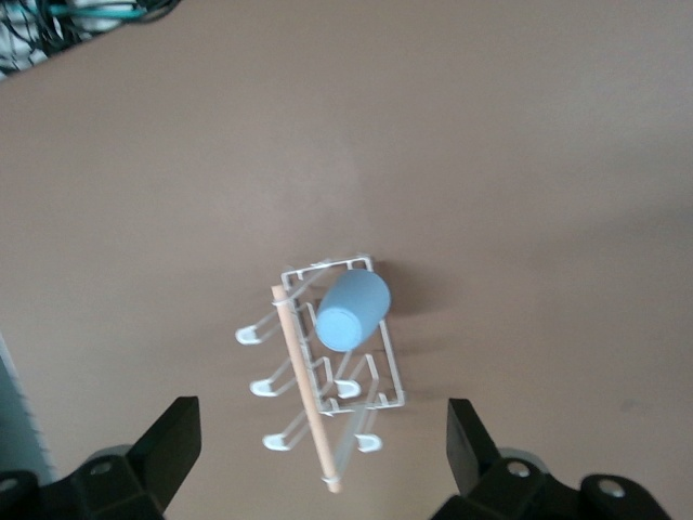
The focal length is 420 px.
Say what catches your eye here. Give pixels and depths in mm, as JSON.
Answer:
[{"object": "rack", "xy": [387, 374], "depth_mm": 620}, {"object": "cup", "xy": [353, 308], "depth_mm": 450}, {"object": "rod", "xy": [305, 380], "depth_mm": 459}]

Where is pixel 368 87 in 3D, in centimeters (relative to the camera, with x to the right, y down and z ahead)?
(2.4, -22.9, 54.1)

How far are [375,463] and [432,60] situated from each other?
1.929 ft

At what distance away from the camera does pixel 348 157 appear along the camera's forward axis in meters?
0.57

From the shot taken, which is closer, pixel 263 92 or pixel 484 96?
pixel 484 96

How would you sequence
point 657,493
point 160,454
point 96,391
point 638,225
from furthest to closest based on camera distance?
point 96,391 > point 657,493 > point 638,225 > point 160,454

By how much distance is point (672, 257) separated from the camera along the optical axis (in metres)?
0.50

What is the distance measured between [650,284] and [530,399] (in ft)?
0.70

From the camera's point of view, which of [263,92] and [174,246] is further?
[174,246]

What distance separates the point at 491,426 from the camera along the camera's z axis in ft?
1.97

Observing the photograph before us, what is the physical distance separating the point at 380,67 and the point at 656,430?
59.5 centimetres

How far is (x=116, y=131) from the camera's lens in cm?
64.2

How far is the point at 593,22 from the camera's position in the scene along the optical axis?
1.540ft

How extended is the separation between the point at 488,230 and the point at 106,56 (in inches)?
23.95

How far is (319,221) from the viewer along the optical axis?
59.5 centimetres

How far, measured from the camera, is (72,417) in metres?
0.79

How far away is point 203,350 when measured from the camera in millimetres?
692

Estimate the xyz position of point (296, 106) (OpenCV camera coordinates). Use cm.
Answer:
(-7.3, -21.4, 56.8)
